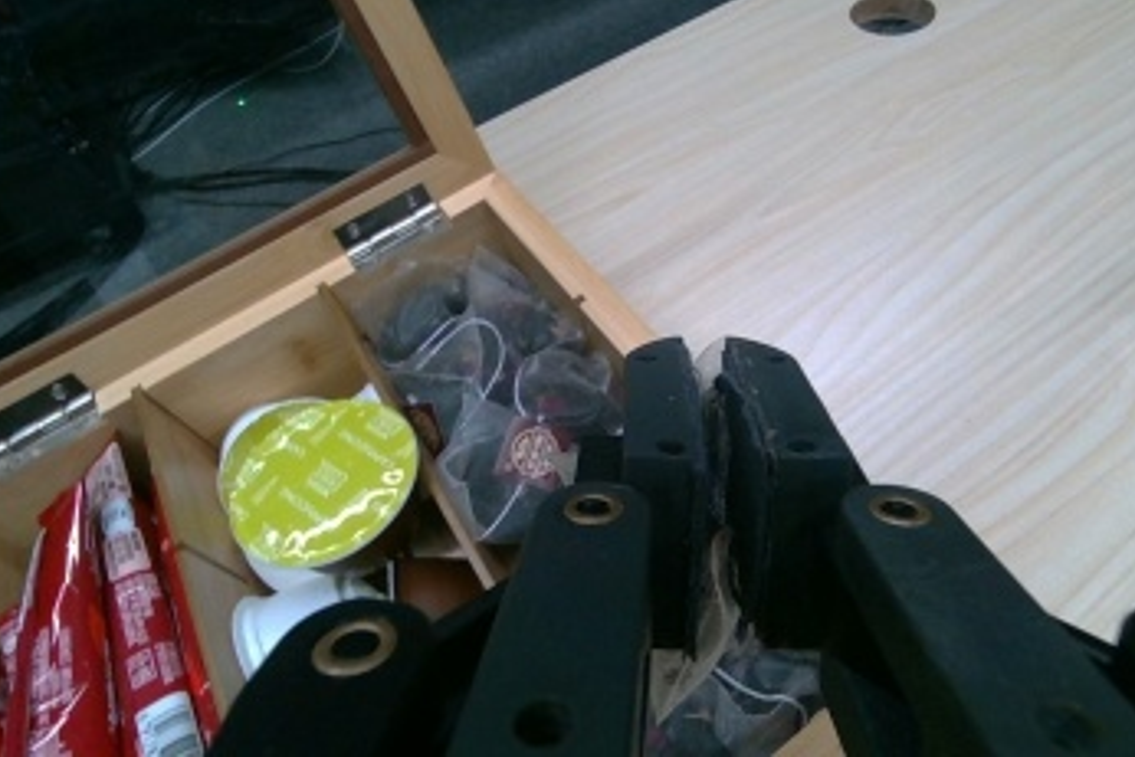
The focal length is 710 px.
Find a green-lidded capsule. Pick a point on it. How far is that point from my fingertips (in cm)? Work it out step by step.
Where the fingertips would meet: pixel (703, 411), depth ~ 11.4 cm
Green-lidded capsule: pixel (316, 480), depth ~ 19.8 cm
Forward = object depth - fingertip depth = 19.8 - 11.4 = 8.4 cm
Right of the fingertips ~ -10.1 cm
Down from the fingertips ~ 2.5 cm
Total distance = sqrt(forward**2 + right**2 + down**2) = sqrt(8.4**2 + (-10.1)**2 + 2.5**2) = 13.4 cm
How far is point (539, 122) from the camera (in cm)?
42.2
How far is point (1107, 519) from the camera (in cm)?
24.1
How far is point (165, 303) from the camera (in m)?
0.25
